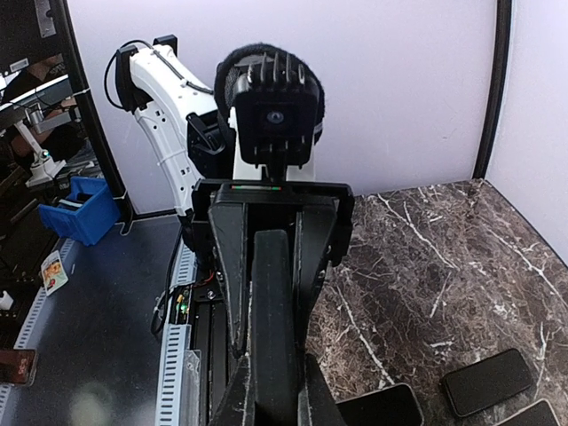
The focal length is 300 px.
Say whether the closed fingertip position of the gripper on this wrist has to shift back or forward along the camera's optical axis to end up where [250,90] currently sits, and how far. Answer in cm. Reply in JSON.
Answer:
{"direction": "forward", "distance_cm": 2.4}

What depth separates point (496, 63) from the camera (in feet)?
1.915

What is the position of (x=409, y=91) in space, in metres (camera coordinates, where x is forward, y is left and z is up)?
(0.641, -0.320, 0.292)

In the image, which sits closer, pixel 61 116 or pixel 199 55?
pixel 199 55

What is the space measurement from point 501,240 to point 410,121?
14.22 inches

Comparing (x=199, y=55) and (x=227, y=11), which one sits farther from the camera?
(x=199, y=55)

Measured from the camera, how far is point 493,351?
0.366 m

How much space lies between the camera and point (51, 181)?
0.984 metres

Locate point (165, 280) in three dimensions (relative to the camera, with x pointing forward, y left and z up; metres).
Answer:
(0.571, 0.220, -0.132)

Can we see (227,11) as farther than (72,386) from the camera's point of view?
Yes

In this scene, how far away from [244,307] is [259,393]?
6.5cm

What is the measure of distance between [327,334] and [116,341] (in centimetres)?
36.8

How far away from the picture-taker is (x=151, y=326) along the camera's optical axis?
484 millimetres

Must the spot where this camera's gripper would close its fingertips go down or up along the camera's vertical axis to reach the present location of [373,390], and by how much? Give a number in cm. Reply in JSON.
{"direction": "down", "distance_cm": 19.7}

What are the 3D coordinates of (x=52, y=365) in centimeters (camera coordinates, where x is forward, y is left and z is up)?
(41.1, 41.5, -28.1)

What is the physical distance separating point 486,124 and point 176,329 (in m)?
0.915

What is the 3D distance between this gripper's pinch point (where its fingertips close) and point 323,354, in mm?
374

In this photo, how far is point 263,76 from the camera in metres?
0.115

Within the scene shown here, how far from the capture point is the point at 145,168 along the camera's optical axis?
69.0 centimetres

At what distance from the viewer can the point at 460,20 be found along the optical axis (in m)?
0.535

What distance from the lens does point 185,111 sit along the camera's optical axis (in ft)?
1.017

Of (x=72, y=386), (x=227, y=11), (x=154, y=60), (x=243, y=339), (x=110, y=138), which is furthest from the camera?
(x=110, y=138)

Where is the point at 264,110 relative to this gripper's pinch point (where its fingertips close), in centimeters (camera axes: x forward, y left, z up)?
(3.4, 0.5, 9.7)

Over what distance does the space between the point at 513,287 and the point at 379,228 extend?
0.315 metres

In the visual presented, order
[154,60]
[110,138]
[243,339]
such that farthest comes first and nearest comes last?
[110,138]
[154,60]
[243,339]

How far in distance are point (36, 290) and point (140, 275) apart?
0.300m

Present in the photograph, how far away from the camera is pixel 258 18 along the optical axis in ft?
1.708
